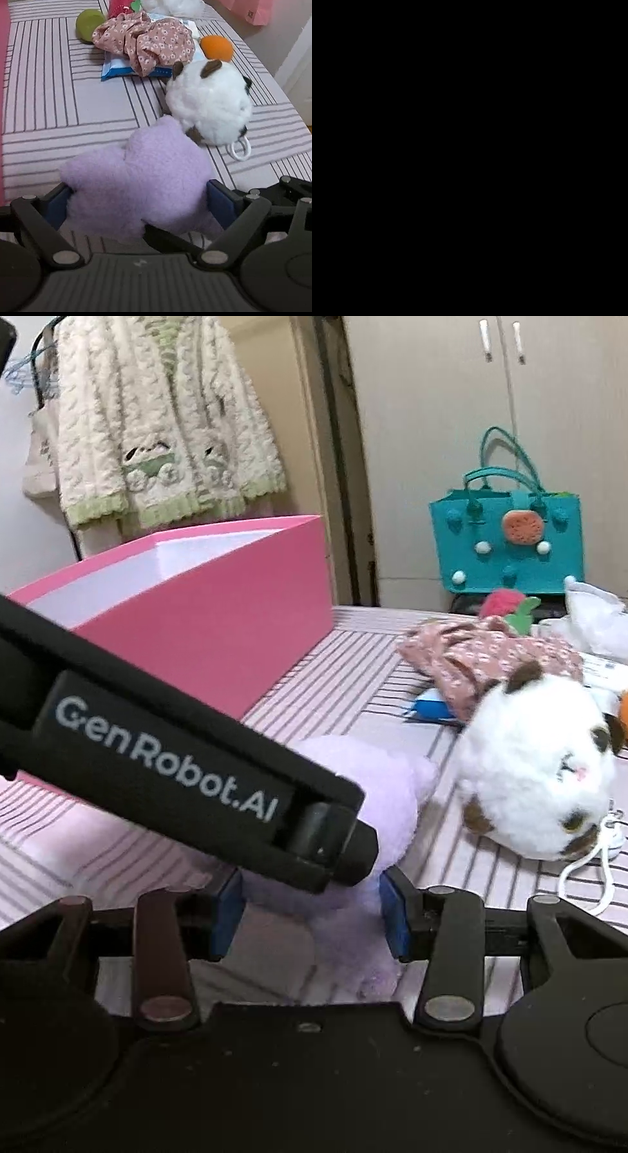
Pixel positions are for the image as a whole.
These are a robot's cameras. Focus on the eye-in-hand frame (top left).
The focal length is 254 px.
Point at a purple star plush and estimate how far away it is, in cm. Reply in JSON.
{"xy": [136, 177], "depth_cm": 13.1}
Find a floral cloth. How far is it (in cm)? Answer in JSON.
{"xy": [146, 41], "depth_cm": 22.5}
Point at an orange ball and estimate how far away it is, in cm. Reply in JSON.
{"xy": [217, 46], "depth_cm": 29.7}
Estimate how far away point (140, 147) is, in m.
0.139
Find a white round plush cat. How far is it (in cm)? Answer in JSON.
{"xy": [209, 105], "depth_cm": 19.6}
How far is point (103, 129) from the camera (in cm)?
23.0
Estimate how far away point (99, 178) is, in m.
0.129
